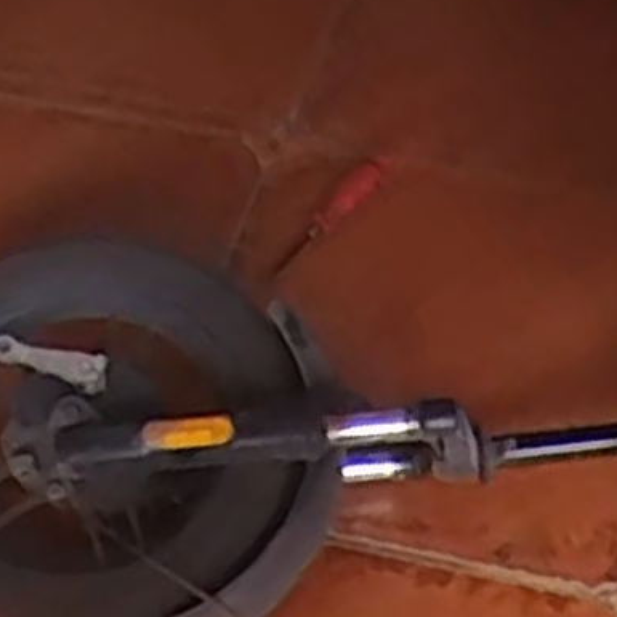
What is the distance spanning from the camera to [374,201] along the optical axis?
128.1 centimetres

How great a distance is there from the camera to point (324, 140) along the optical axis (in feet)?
4.435

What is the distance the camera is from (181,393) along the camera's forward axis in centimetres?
102.7

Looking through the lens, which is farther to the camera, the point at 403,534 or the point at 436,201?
the point at 436,201

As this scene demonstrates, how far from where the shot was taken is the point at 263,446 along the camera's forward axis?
949 mm

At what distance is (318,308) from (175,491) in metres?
0.272

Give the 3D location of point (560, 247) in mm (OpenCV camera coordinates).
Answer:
(278, -68, 1341)

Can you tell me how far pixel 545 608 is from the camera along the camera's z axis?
1002 millimetres

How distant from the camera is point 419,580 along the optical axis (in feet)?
3.377

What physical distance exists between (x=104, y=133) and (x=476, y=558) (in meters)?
0.632

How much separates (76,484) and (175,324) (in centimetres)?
16.9

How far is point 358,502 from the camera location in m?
1.087

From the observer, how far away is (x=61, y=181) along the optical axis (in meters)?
1.350

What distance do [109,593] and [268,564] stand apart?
0.125 meters

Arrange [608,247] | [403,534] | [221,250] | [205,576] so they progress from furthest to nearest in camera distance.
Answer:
[608,247] → [221,250] → [403,534] → [205,576]

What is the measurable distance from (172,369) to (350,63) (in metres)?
0.480

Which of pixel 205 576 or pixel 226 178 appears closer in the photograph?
pixel 205 576

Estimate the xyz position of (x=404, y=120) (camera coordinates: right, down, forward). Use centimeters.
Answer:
(10.9, -21.2, 139.0)

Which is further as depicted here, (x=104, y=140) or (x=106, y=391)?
(x=104, y=140)

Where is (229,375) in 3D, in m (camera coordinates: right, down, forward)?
(-0.068, 0.059, 1.070)

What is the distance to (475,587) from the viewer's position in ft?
3.350

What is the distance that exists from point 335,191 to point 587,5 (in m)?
0.445

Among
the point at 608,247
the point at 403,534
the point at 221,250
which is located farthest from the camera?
the point at 608,247
